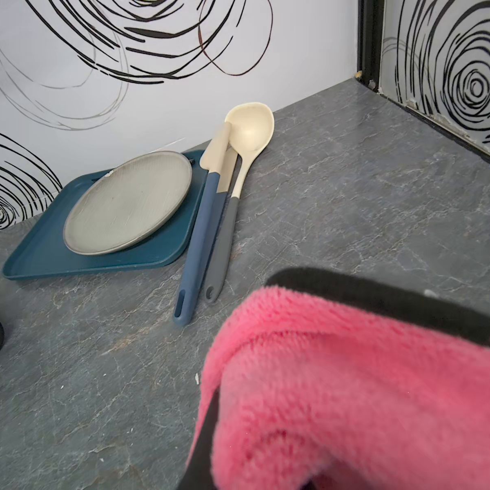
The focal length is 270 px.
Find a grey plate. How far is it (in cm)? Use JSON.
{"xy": [132, 199], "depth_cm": 41.9}
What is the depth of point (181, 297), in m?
0.268
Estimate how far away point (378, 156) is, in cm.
33.8
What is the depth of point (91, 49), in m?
0.417
